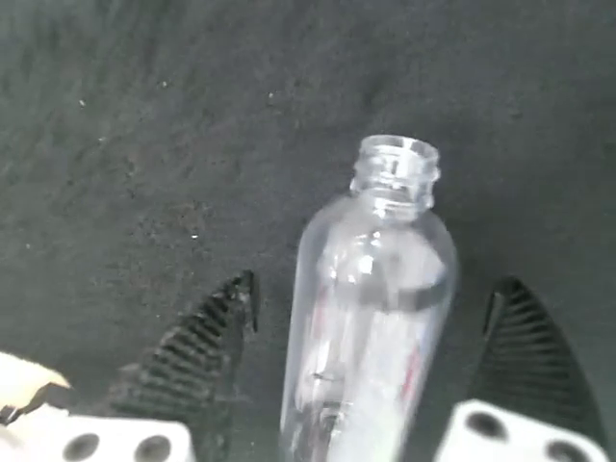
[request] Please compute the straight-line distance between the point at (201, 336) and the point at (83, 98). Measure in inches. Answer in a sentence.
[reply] The point at (83, 98) lies at a distance from the point at (201, 336) of about 3.1 in.
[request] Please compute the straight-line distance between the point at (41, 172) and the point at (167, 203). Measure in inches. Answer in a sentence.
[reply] The point at (167, 203) lies at a distance from the point at (41, 172) of about 1.6 in.
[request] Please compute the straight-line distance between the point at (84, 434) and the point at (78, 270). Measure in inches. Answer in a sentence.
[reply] The point at (78, 270) lies at a distance from the point at (84, 434) of about 3.6 in.
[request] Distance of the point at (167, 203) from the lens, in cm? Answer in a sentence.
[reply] The point at (167, 203) lies at roughly 14.2 cm from the camera.
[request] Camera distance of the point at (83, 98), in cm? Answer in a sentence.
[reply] Looking through the camera, the point at (83, 98) is about 12.8 cm away.
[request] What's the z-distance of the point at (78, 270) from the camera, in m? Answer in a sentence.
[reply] The point at (78, 270) sits 0.154 m from the camera.
